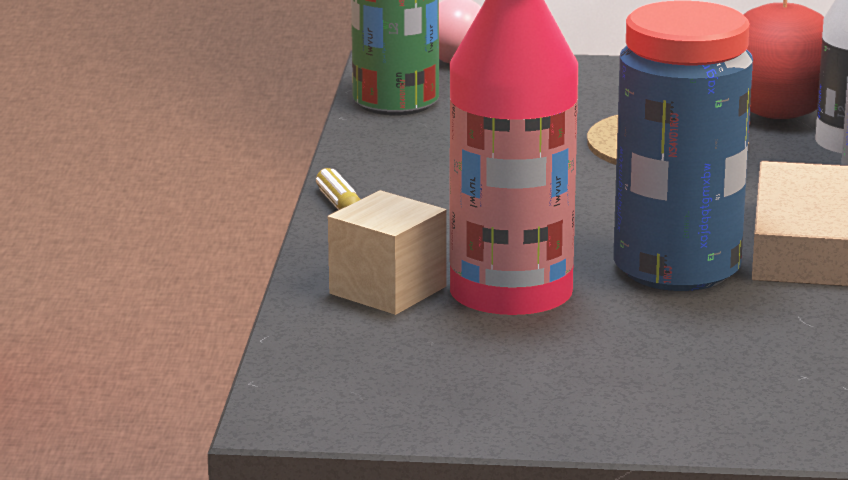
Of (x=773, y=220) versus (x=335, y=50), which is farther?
(x=335, y=50)

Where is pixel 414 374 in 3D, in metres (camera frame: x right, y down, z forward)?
(-0.004, 0.063, 1.085)

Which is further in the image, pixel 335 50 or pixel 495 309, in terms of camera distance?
pixel 335 50

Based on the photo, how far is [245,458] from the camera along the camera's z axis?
1.018m

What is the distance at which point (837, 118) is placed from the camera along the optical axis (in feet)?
4.393

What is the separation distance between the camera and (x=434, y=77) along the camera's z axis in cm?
140.7

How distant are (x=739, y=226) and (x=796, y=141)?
0.210m

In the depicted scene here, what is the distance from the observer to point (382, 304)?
1.149 metres

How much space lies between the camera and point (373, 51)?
138.9 centimetres

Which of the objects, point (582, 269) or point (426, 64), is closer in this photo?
point (582, 269)

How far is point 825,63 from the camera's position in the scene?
52.64 inches

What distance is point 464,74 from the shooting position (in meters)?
1.108

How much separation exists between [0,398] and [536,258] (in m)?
1.763

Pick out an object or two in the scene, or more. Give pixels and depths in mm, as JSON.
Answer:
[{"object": "jar", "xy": [682, 144], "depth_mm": 1132}]

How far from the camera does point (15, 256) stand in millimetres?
3185

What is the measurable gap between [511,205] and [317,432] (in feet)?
0.534

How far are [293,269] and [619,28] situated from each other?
0.691m

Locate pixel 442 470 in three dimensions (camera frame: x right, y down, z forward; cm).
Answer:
(0.8, 10.1, 101.2)
